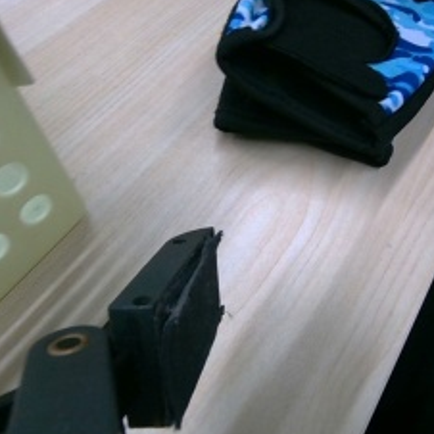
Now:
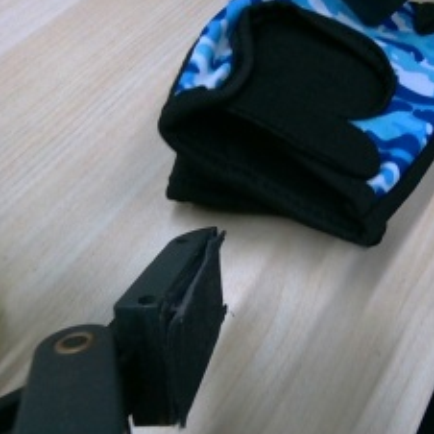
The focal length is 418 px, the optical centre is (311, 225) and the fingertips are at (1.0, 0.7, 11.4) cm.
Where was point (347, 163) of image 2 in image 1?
[362, 86]
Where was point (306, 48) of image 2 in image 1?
[324, 12]
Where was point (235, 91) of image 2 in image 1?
[273, 32]
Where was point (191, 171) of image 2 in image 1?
[237, 96]
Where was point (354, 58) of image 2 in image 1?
[363, 20]
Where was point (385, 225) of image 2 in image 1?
[392, 144]
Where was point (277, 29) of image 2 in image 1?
out of view
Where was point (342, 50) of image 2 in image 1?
[353, 14]
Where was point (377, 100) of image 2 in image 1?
[382, 51]
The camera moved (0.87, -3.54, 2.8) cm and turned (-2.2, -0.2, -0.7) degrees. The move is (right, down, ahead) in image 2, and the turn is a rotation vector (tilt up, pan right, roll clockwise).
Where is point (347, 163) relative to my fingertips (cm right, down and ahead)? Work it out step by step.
Match in image 1: (362, 86)
Lens distortion: small
Corrected for the turn = (362, 86) rotated by (2.2, 0.2, 0.7) degrees = (366, 69)
Parallax in y = 69 − 163 = -94 px
Pixels from centre = 69 − 225 = -156 px
Depth = (focal length × move down − pixels from centre × move ahead) ÷ parallax = (418 × (-3.54) − (-156) × 2.8) ÷ (-94) = (-1479.72 − (-436.8)) ÷ (-94) = -1042.92 ÷ (-94) = 11.1 cm
Right of the camera = (x − centre x) × depth ÷ focal length = (347 − 311) × 11.1 ÷ 418 = 1.0 cm
Down from the camera = (y − centre y) × depth ÷ focal length = (163 − 225) × 11.1 ÷ 418 = -1.6 cm
From the fingertips = (right, down, depth) − fingertips = (1.0, -1.6, 11.1) − (1.0, 0.7, 11.4) = (0.0, -2.3, -0.3) cm
Would the fingertips close on that exact spot? no
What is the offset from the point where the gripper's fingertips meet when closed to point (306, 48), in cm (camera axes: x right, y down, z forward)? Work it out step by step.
Match in image 1: (324, 12)
Lens distortion: small
Corrected for the turn = (324, 12) rotated by (2.2, 0.2, 0.7) degrees = (329, -8)
Parallax in y = -8 − 48 = -56 px
Pixels from centre = -8 − 225 = -233 px
Depth = (focal length × move down − pixels from centre × move ahead) ÷ parallax = (418 × (-3.54) − (-233) × 2.8) ÷ (-56) = (-1479.72 − (-652.4)) ÷ (-56) = -827.32 ÷ (-56) = 14.8 cm
Right of the camera = (x − centre x) × depth ÷ focal length = (306 − 311) × 14.8 ÷ 418 = -0.2 cm
Down from the camera = (y − centre y) × depth ÷ focal length = (48 − 225) × 14.8 ÷ 418 = -6.3 cm
From the fingertips = (right, down, depth) − fingertips = (-0.2, -6.3, 14.8) − (1.0, 0.7, 11.4) = (-1.2, -7.0, 3.4) cm
Would the fingertips close on that exact spot? no
